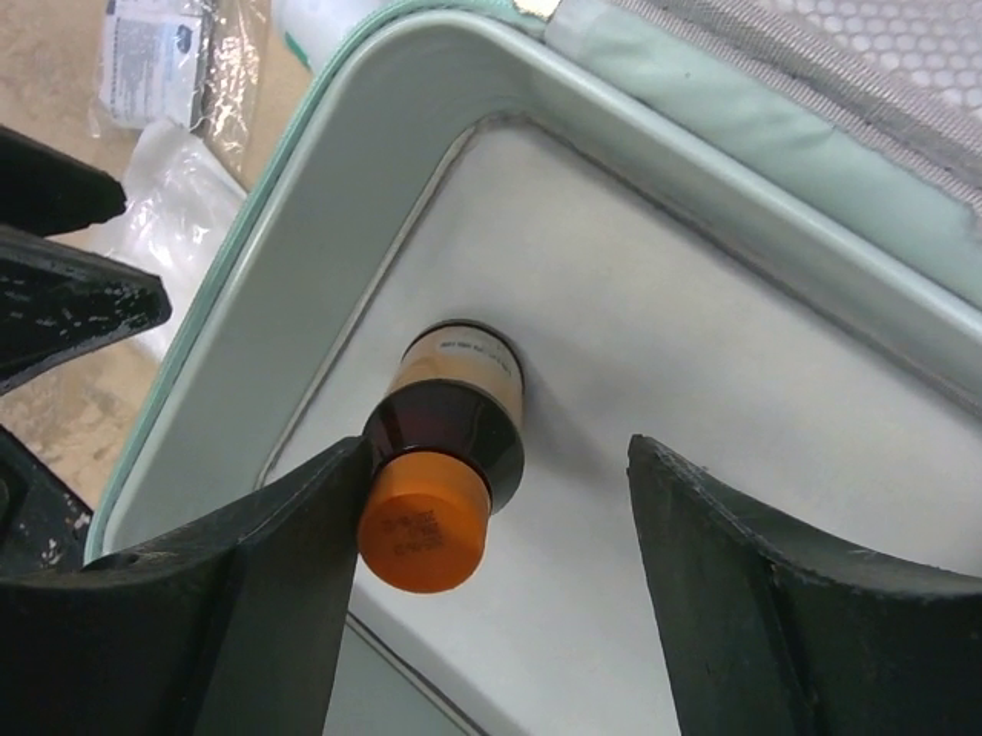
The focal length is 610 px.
Q: how far away is the orange cap at <427, 509> from the small brown bottle at <445, 437>
a) 22 mm b) 11 mm
A: a) 22 mm
Q: the orange cap at <427, 509> broader than 50 mm
a) Yes b) No
A: b) No
Q: Estimate depth: the orange cap at <427, 509>.
a) 127 mm b) 234 mm c) 69 mm
A: a) 127 mm
